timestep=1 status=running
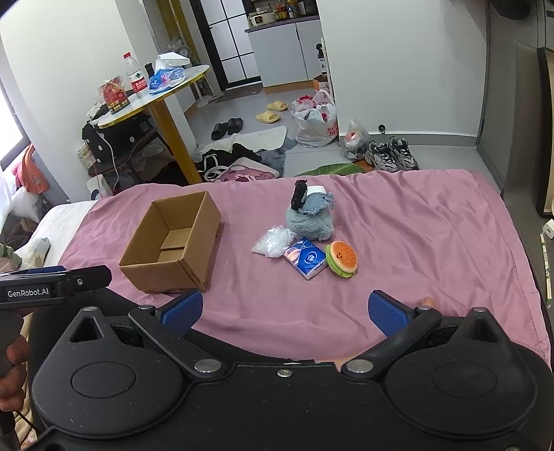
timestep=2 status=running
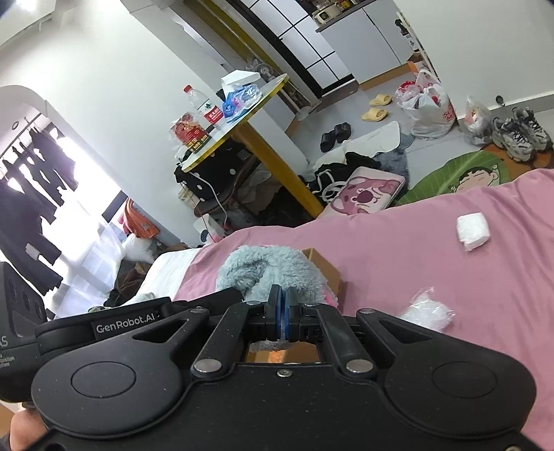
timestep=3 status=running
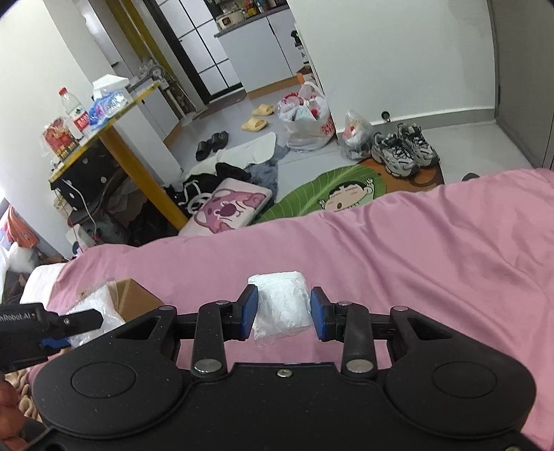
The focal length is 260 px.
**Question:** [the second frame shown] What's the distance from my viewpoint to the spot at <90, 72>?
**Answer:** Close to 1.057 metres.

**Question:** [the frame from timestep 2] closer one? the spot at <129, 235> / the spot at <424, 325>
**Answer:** It looks like the spot at <424, 325> is nearer.

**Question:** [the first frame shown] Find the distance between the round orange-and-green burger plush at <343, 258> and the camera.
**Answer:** I'd estimate 0.398 metres.

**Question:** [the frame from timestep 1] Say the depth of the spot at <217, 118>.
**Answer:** Looks like 2.322 metres.

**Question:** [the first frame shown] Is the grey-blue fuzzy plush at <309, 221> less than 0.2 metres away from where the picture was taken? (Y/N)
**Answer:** N

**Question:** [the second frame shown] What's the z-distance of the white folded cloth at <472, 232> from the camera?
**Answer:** About 0.265 metres.

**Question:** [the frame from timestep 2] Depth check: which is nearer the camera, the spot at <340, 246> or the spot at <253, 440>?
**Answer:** The spot at <253, 440>, it seems.

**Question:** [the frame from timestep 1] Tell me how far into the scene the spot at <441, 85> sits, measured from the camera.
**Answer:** It's about 1.057 metres away.

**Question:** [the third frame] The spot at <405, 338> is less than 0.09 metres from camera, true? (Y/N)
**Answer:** Y

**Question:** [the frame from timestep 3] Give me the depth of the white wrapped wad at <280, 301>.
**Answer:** Maybe 0.134 metres.

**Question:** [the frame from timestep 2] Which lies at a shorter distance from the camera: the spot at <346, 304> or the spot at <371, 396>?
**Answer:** The nearer one is the spot at <371, 396>.

